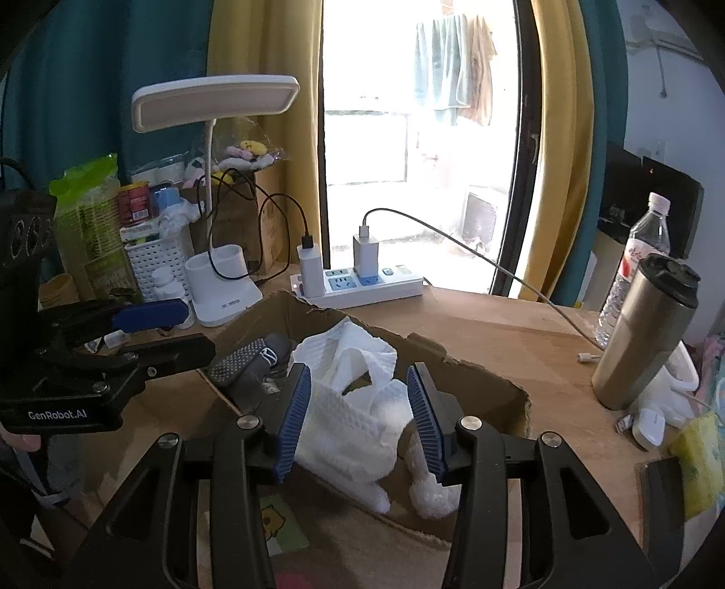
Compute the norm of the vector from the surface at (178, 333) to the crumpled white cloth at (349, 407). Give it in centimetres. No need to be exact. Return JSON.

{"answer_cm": 32}

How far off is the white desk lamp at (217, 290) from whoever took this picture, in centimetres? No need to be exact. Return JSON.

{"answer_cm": 37}

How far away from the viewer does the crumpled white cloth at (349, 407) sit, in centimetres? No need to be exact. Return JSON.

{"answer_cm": 13}

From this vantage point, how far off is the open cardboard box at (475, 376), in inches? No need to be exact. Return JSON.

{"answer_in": 8}

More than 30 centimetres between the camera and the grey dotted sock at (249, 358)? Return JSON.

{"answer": false}

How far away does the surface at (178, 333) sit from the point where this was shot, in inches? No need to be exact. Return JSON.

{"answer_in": 13}

